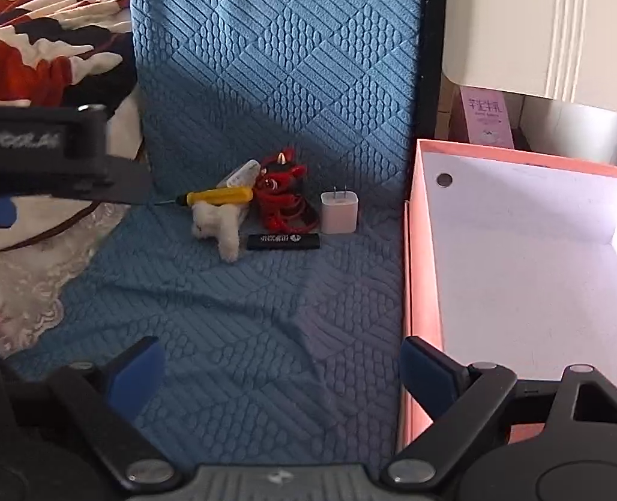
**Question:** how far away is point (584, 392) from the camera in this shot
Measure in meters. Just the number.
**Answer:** 0.079

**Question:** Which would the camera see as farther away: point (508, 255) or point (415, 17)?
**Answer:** point (508, 255)

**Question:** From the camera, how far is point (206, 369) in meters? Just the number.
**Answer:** 0.403

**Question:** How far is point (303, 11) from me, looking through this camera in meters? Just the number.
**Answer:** 0.421

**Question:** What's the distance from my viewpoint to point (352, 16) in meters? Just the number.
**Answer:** 0.414

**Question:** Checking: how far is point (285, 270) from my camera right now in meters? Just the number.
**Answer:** 0.512

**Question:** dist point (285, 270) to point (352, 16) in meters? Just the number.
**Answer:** 0.293

